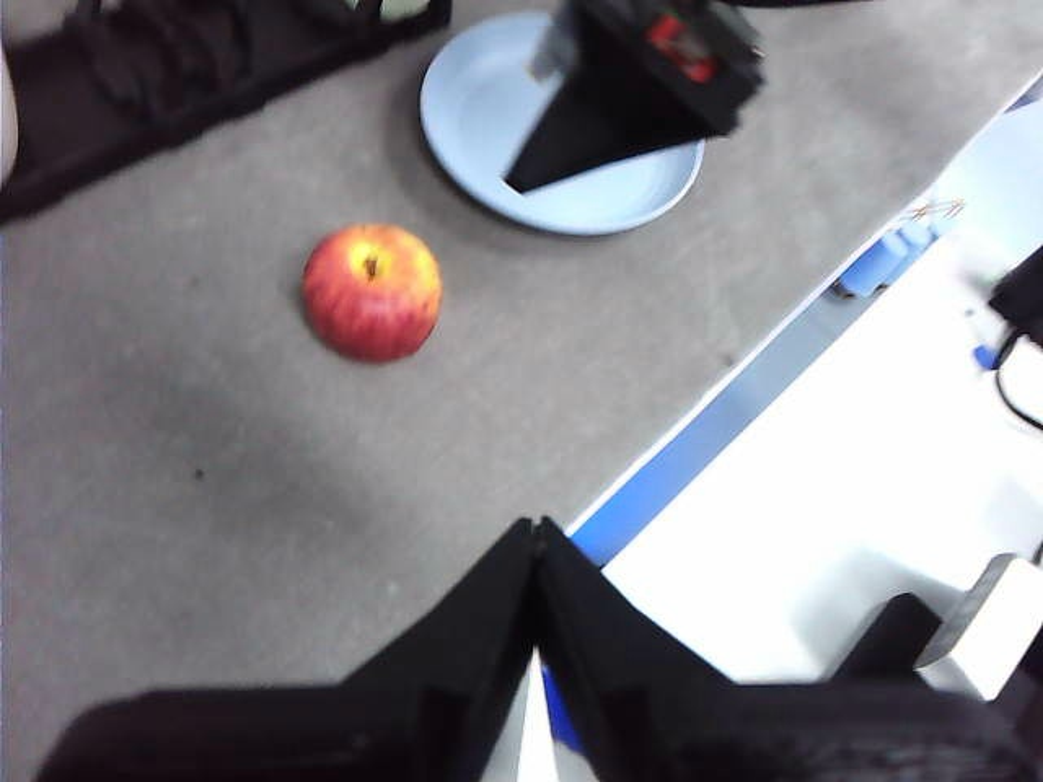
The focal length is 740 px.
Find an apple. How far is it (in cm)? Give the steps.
Location: (372, 289)
Opposite edges: (302, 293), (442, 293)
Span in the image = 442 - 302 = 140 px
Real span ~ 7.8 cm
Depth = focal length * real span / span in the image = 740 * 7.8 / 140 = 41.2 cm
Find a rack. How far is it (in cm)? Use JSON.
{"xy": [163, 80], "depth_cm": 46.8}
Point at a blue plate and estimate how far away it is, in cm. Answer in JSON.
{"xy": [488, 114], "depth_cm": 52.2}
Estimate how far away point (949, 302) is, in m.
0.514
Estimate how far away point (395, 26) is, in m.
0.527
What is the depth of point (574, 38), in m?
0.270
